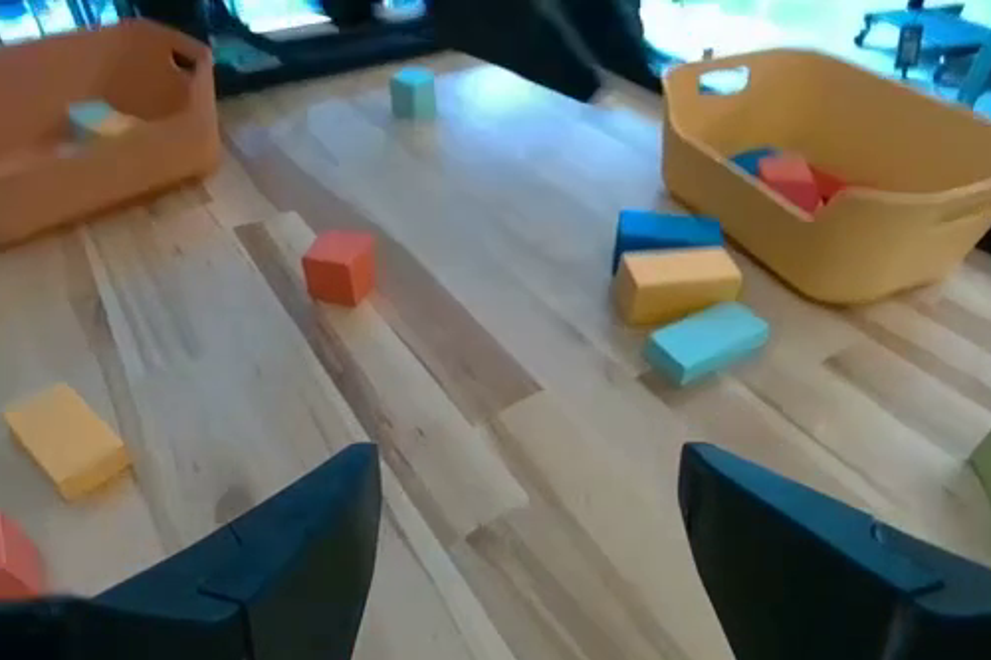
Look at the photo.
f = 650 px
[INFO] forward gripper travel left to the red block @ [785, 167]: 35.7 centimeters
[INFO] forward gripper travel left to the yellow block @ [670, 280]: 24.1 centimeters
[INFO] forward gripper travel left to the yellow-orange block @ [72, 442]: 14.9 centimeters
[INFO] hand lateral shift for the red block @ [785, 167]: Right 19.7 centimeters
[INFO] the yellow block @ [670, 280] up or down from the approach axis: Down
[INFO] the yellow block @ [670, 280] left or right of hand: Right
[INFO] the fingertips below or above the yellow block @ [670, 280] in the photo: Below
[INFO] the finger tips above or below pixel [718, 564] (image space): Above
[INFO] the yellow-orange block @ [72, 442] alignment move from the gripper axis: Left 18.6 centimeters / down 7.5 centimeters
